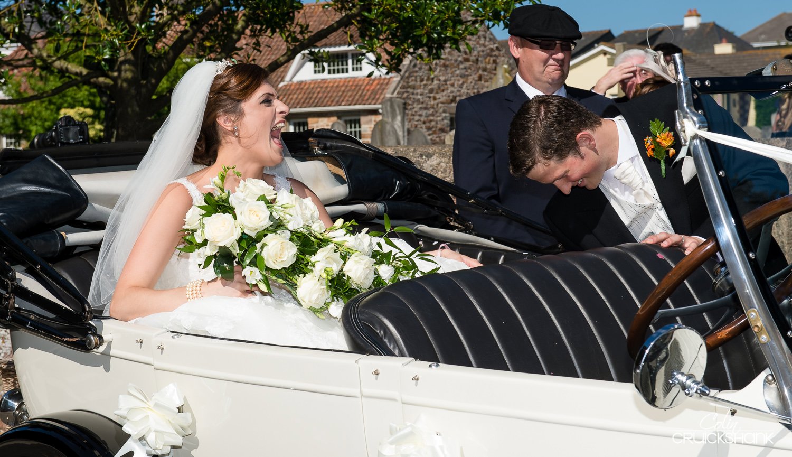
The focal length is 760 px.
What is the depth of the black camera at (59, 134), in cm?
383.6
